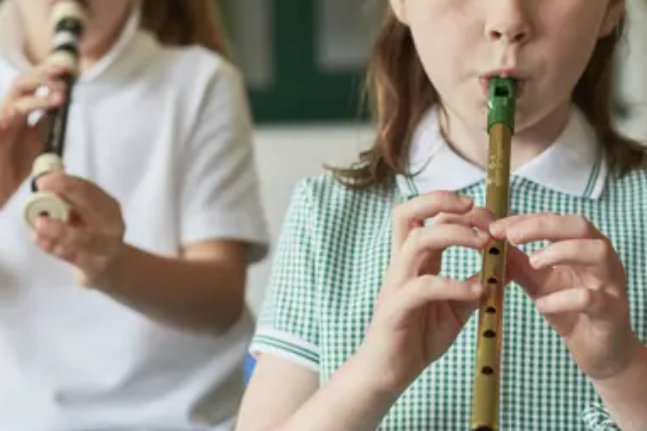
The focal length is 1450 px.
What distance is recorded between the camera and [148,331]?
1.35 meters

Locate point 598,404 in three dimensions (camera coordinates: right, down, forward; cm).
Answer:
(18, 12, 96)

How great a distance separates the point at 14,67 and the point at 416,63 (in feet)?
1.62

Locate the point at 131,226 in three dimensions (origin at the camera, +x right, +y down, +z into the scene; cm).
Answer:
(-18, 1, 139)

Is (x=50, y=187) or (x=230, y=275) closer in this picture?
(x=50, y=187)

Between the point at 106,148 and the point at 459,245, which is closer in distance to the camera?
the point at 459,245

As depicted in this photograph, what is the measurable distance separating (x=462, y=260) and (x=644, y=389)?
7.5 inches

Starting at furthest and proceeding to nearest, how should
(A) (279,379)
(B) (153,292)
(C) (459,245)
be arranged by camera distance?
(B) (153,292) > (A) (279,379) > (C) (459,245)

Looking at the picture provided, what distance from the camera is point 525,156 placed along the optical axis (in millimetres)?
1034

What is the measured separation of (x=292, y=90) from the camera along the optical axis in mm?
3943

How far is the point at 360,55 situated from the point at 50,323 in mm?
2773

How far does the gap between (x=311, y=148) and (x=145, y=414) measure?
2.60 metres

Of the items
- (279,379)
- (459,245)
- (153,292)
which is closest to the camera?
(459,245)

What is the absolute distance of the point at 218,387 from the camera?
1.38 meters

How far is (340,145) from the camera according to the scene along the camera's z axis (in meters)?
3.91

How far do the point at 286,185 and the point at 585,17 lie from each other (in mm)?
2799

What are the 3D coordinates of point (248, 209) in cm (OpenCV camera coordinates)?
(-7, -1, 141)

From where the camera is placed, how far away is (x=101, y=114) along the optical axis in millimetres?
1415

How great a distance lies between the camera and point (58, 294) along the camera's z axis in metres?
1.36

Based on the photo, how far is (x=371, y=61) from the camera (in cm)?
110

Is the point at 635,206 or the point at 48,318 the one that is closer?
the point at 635,206

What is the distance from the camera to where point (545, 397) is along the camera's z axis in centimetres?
99

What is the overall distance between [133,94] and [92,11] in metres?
0.10
